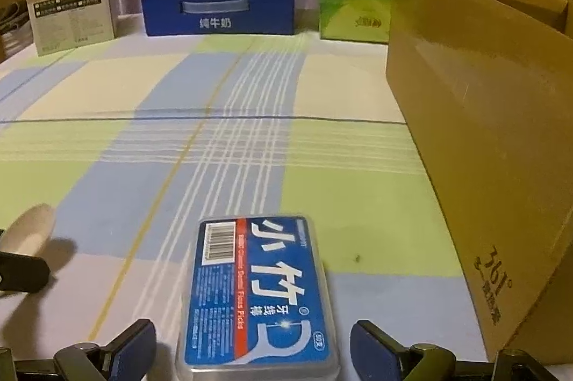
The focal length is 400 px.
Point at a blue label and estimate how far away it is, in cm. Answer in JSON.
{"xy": [255, 308], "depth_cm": 12.5}
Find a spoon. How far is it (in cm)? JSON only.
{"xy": [28, 233], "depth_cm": 20.1}
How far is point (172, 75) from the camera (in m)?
0.411
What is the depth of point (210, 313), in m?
0.124
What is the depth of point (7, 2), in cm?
138.6
